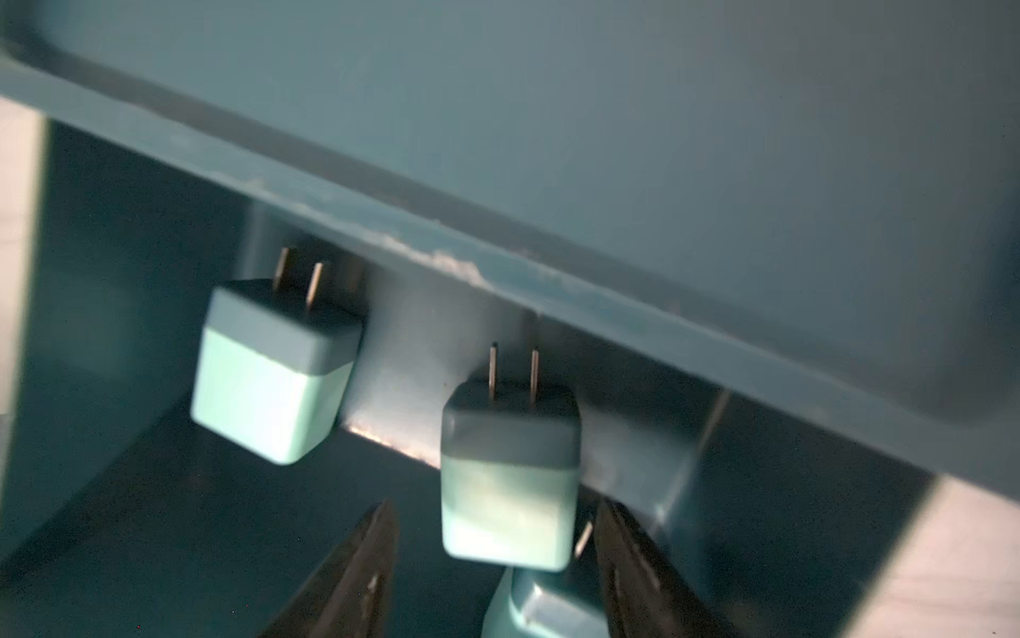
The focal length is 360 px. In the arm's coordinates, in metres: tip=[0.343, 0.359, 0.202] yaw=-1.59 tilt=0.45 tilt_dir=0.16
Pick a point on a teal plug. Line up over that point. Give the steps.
Teal plug: pixel (508, 475)
Spot straight below the gripper: (502, 512)
Error right in the image ≈ 0.002 m
Error up in the image ≈ 0.010 m
Image right, in the arm's axes = (cos(yaw), sin(yaw)) = (cos(-1.59), sin(-1.59)) = (-0.019, -1.000)
Image up, in the arm's axes = (-sin(yaw), cos(yaw)) = (1.000, -0.019)
Move = error right * image right + error up * image up = 0.002 * (-0.019, -1.000) + 0.010 * (1.000, -0.019) = (0.010, -0.002) m
Goal = tip + move = (0.343, 0.359) + (0.010, -0.002) = (0.353, 0.357) m
Distance to move = sqrt(0.010^2 + (-0.002)^2) = 0.010 m
Lined up to begin with (within 0.02 m)? 0.010 < 0.02, so yes
